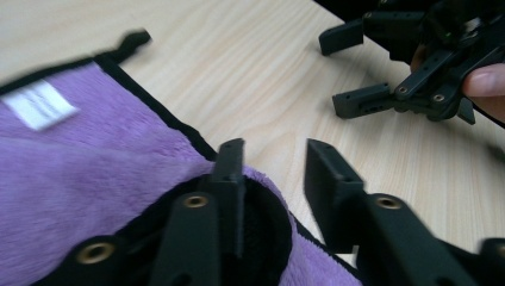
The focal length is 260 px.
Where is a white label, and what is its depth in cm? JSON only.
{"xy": [38, 104], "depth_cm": 13.2}
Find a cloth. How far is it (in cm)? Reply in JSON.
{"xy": [89, 161], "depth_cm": 10.7}
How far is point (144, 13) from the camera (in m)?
0.20
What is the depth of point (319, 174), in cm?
8.8
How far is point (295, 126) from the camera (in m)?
0.19
